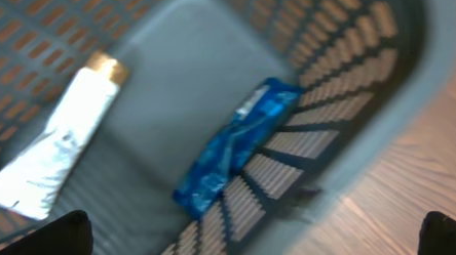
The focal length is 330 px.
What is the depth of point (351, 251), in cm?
44.5
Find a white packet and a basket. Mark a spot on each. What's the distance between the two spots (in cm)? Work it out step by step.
White packet: pixel (22, 188), depth ≈ 37.3 cm
Basket: pixel (223, 7), depth ≈ 44.6 cm
Offset in the image plane ≈ 31.7 cm
Depth offset = 44.6 - 37.3 = 7.3 cm
Distance = √(offset in the image plane² + depth offset²) = √(31.7² + 7.3²) = 32.5 cm
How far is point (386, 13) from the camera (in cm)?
23.2
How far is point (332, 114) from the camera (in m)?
0.263
